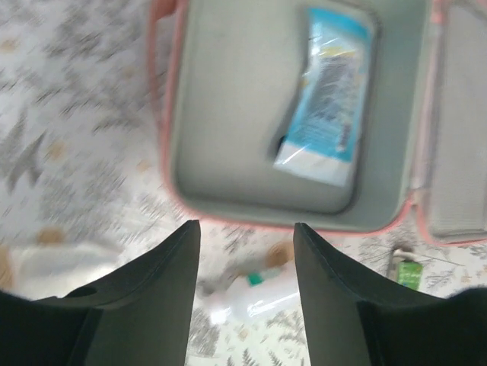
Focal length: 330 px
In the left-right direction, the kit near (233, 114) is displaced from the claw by 1.8 centimeters to the left.
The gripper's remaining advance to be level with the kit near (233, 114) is 18.7 centimeters.
